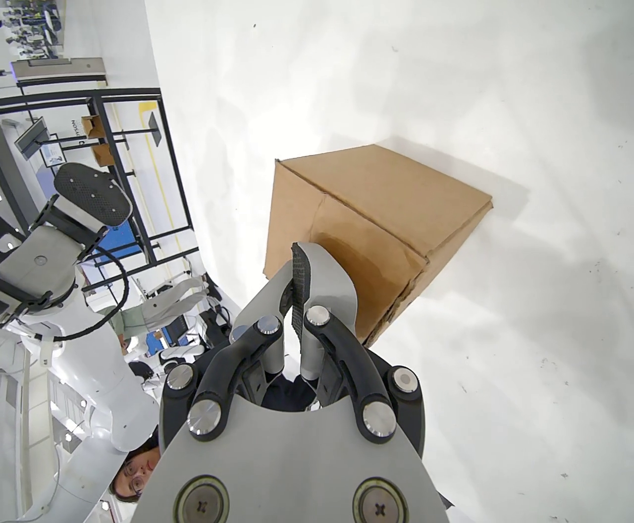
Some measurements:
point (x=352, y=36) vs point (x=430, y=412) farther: Point (x=430, y=412)
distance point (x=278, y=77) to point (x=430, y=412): 0.322 m
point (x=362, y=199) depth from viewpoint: 0.094 m
